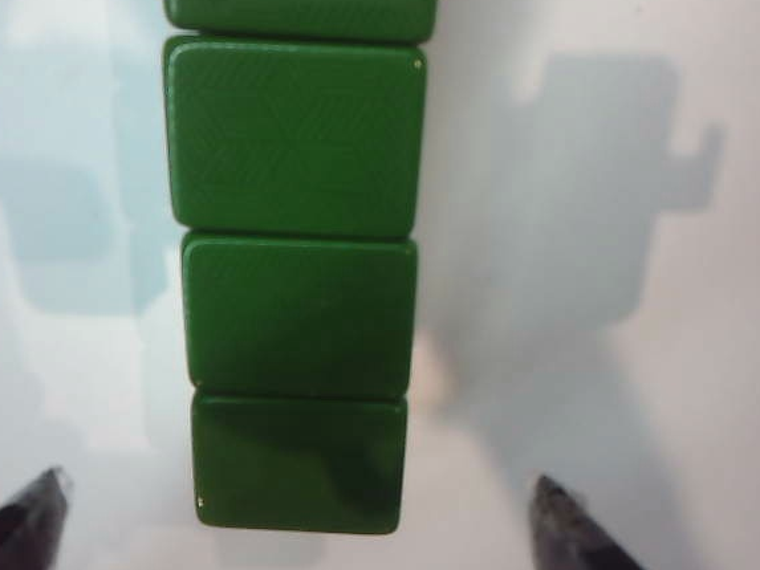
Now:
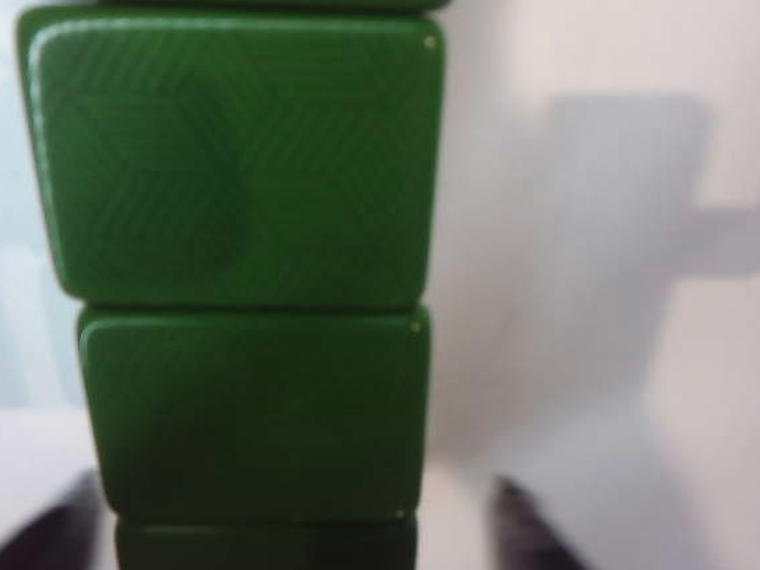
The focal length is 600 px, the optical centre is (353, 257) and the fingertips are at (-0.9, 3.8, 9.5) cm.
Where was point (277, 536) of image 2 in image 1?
[308, 409]
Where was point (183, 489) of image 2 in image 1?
[244, 368]
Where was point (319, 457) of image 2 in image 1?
[339, 347]
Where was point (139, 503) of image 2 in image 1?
[213, 378]
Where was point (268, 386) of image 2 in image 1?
[307, 290]
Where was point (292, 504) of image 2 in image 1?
[320, 383]
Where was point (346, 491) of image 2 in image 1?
[358, 374]
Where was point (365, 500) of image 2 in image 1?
[371, 382]
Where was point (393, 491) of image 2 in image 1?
[389, 375]
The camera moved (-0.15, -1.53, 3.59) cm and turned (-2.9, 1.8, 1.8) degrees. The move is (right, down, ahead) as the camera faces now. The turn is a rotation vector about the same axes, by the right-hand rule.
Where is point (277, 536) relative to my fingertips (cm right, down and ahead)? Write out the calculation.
Match in image 1: (308, 409)
Lens distortion: small
Corrected for the turn = (308, 409) rotated by (2.9, -1.8, -1.8) degrees = (294, 379)
Shift in y = 379 − 536 = -157 px
Pixels from centre = 379 − 257 = 122 px
Depth = (focal length × move down − pixels from centre × move ahead) / shift = (600 × (-1.53) − 122 × 3.59) / (-157) = (-918 − 437.98) / (-157) = -1355.98 / (-157) = 8.6 cm
Right of the camera = (x − centre x) × depth / focal length = (277 − 353) × 8.6 / 600 = -1.1 cm
Down from the camera = (y − centre y) × depth / focal length = (536 − 257) × 8.6 / 600 = 4.0 cm
From the fingertips = (right, down, depth) − fingertips = (-1.1, 4.0, 8.6) − (-0.9, 3.8, 9.5) = (-0.2, 0.2, -0.9) cm
Between the fingers? yes
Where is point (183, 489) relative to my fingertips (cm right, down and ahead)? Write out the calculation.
Match in image 1: (244, 368)
Lens distortion: small
Corrected for the turn = (244, 368) rotated by (2.9, -1.8, -1.8) degrees = (228, 341)
Shift in y = 341 − 489 = -148 px
Pixels from centre = 341 − 257 = 84 px
Depth = (focal length × move down − pixels from centre × move ahead) / shift = (600 × (-1.53) − 84 × 3.59) / (-148) = (-918 − 301.56) / (-148) = -1219.56 / (-148) = 8.2 cm
Right of the camera = (x − centre x) × depth / focal length = (183 − 353) × 8.2 / 600 = -2.3 cm
Down from the camera = (y − centre y) × depth / focal length = (489 − 257) × 8.2 / 600 = 3.2 cm
From the fingertips = (right, down, depth) − fingertips = (-2.3, 3.2, 8.2) − (-0.9, 3.8, 9.5) = (-1.4, -0.6, -1.3) cm
Between the fingers? maybe
